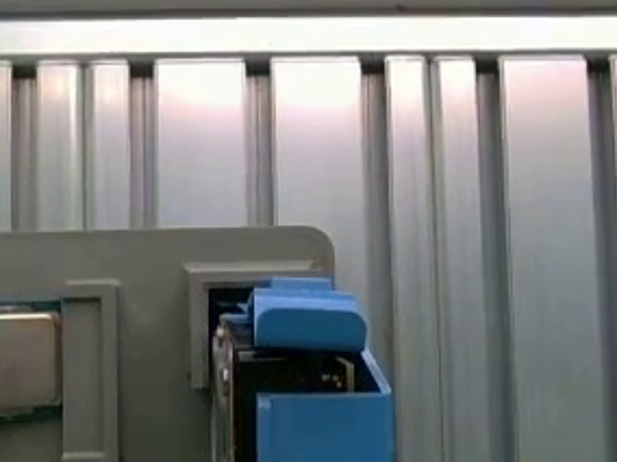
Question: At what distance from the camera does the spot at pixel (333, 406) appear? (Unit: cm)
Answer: The depth at the spot at pixel (333, 406) is 12.7 centimeters.

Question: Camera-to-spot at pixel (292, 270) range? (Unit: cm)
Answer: Seen from the camera, the spot at pixel (292, 270) lies at a depth of 28.0 centimeters.

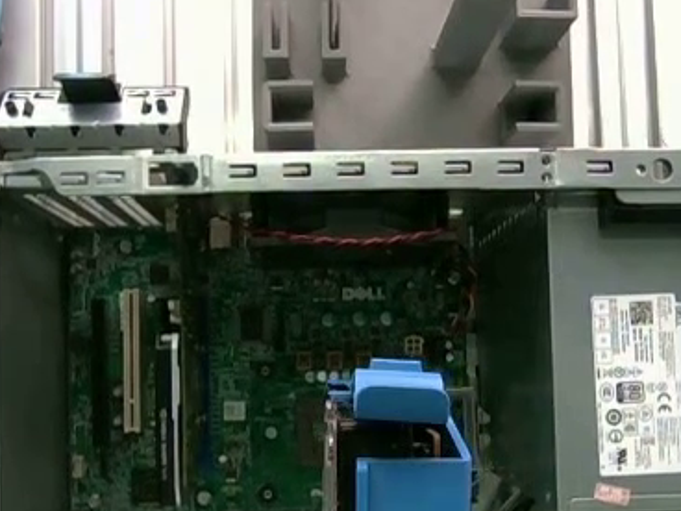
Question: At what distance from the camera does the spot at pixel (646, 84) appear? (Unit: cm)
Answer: The depth at the spot at pixel (646, 84) is 49.6 centimeters.

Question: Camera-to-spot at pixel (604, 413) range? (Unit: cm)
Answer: Seen from the camera, the spot at pixel (604, 413) lies at a depth of 30.8 centimeters.

